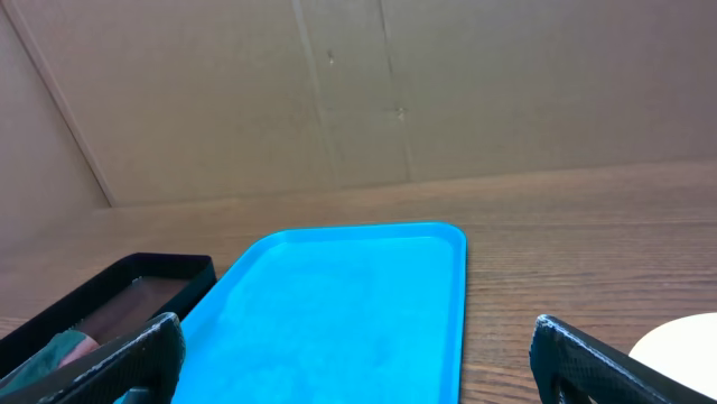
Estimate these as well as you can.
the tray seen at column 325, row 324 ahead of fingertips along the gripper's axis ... 0.21 m.
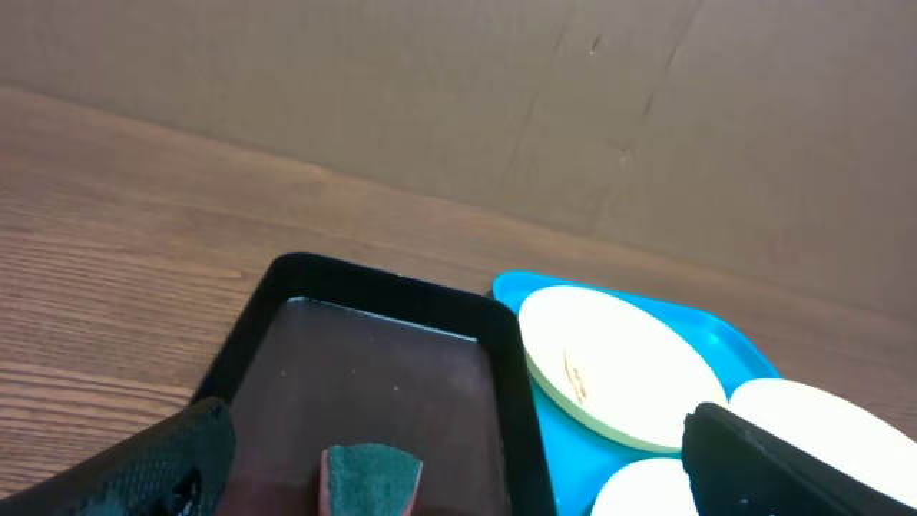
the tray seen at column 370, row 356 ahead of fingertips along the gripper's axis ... 0.20 m.
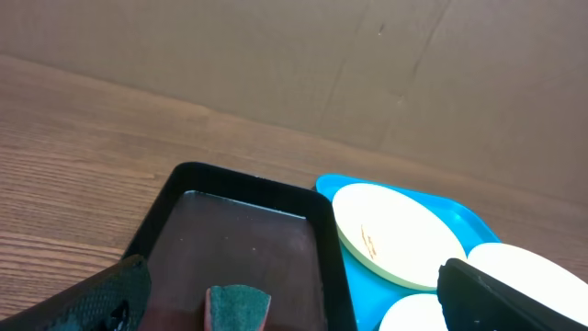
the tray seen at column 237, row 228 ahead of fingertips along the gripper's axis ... 0.20 m.
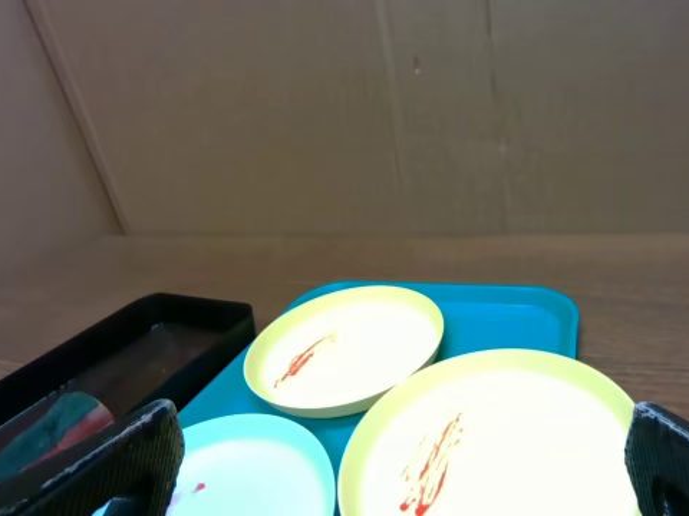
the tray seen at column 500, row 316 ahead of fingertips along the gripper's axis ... 0.31 m.
